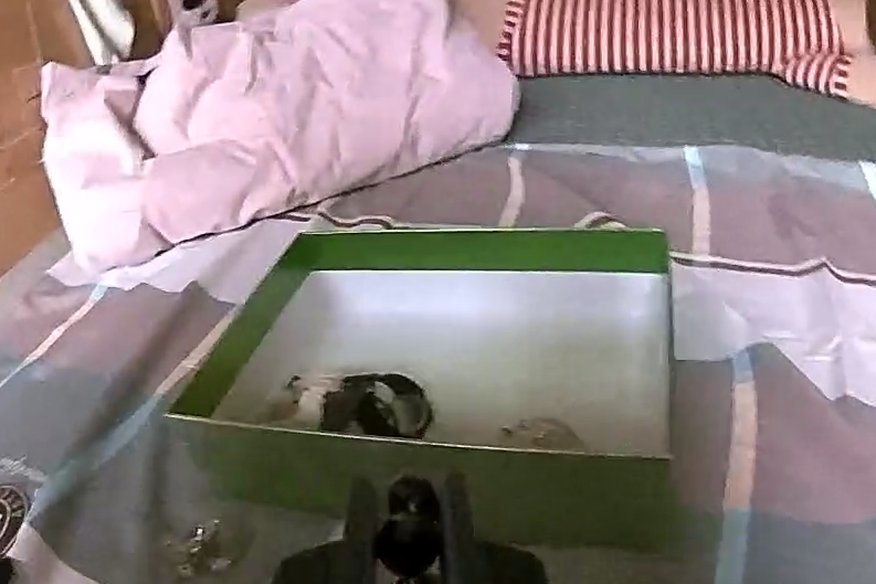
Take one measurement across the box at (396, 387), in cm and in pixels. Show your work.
Real span: about 30.1 cm
Opposite edges: (186, 386), (670, 389)
Span in pixels = sqrt((670 - 186)^2 + (389 - 386)^2) = 484 px
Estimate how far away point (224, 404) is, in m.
0.423
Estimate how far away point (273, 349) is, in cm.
47.7
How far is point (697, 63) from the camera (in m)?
0.887
